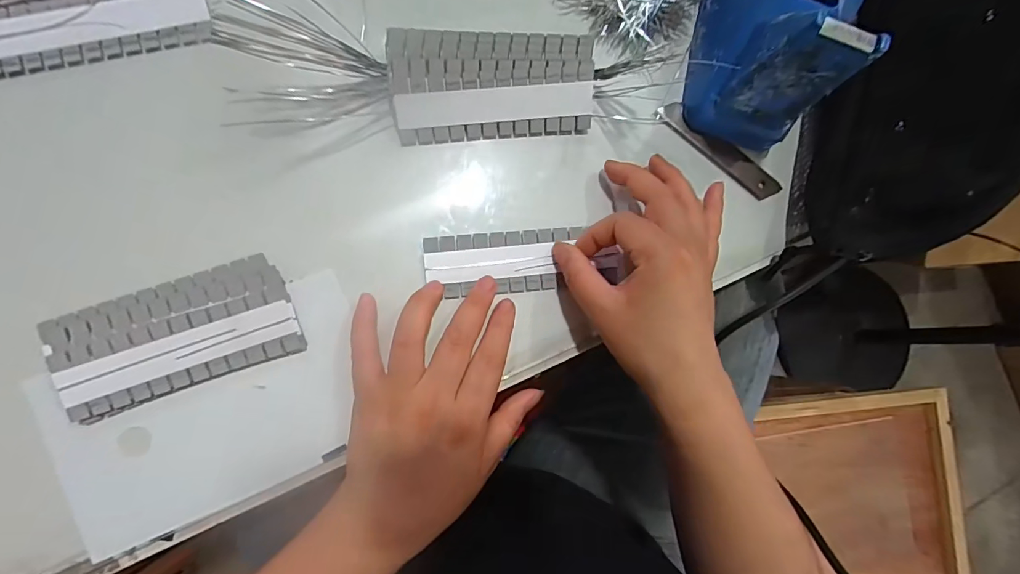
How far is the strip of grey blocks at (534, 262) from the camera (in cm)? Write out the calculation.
Edges: (424, 269), (620, 253)
Physical size ≈ 12.8 cm
Apparent size = √((620 − 424)² + (269 − 253)²) = 197 px
Focal length ≈ 460 px
Distance = focal length × physical size ÷ apparent size = 460 × 12.8 ÷ 197 = 29.9 cm
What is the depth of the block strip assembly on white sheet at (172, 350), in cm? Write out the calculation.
Edges: (52, 377), (290, 296)
Physical size ≈ 14.6 cm
Apparent size = √((290 − 52)² + (377 − 296)²) = 251 px
Distance = focal length × physical size ÷ apparent size = 460 × 14.6 ÷ 251 = 26.8 cm
